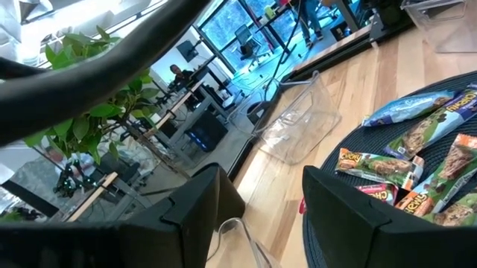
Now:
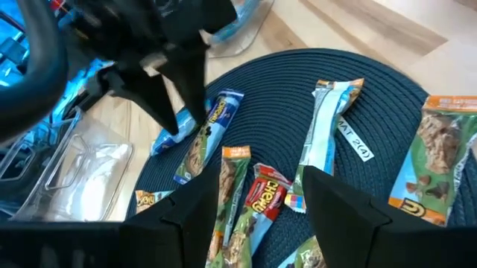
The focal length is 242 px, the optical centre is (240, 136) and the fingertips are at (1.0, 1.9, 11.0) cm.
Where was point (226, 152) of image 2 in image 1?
[461, 139]
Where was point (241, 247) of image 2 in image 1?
[464, 217]
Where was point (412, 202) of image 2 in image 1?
out of view
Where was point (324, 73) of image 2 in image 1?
out of view
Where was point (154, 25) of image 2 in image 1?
out of view
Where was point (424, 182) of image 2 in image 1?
out of view
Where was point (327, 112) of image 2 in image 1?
out of view
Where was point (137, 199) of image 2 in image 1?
[341, 154]
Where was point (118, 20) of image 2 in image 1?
out of view
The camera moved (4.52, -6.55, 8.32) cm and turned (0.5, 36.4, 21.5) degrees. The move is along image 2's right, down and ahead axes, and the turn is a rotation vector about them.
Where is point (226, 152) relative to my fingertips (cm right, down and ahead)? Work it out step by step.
Same point in image 1: (461, 139)
Lens distortion: small
With the camera's turn undone = (461, 139) rotated by (-0.5, -36.4, -21.5) degrees = (259, 104)
Shift in y = 104 − 152 = -48 px
Pixels from centre = 104 − 136 = -32 px
Depth = (focal length × move down − pixels from centre × move ahead) / shift = (242 × (-6.55) − (-32) × 8.32) / (-48) = (-1585.1 − (-266.24)) / (-48) = -1318.86 / (-48) = 27.5 cm
Right of the camera = (x − centre x) × depth / focal length = (226 − 240) × 27.5 / 242 = -1.6 cm
Down from the camera = (y − centre y) × depth / focal length = (152 − 136) × 27.5 / 242 = 1.8 cm
From the fingertips = (right, down, depth) − fingertips = (-1.6, 1.8, 27.5) − (1.0, 1.9, 11.0) = (-2.6, -0.1, 16.5) cm
Would the fingertips close on that exact spot? no
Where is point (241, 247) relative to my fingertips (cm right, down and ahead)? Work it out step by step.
Same point in image 1: (464, 217)
Lens distortion: small
With the camera's turn undone = (464, 217) rotated by (-0.5, -36.4, -21.5) degrees = (279, 157)
Shift in y = 157 − 247 = -90 px
Pixels from centre = 157 − 136 = 21 px
Depth = (focal length × move down − pixels from centre × move ahead) / shift = (242 × (-6.55) − 21 × 8.32) / (-90) = (-1585.1 − 174.72) / (-90) = -1759.82 / (-90) = 19.6 cm
Right of the camera = (x − centre x) × depth / focal length = (241 − 240) × 19.6 / 242 = 0.1 cm
Down from the camera = (y − centre y) × depth / focal length = (247 − 136) × 19.6 / 242 = 9.0 cm
From the fingertips = (right, down, depth) − fingertips = (0.1, 9.0, 19.6) − (1.0, 1.9, 11.0) = (-0.9, 7.1, 8.6) cm
Would the fingertips close on that exact spot? no
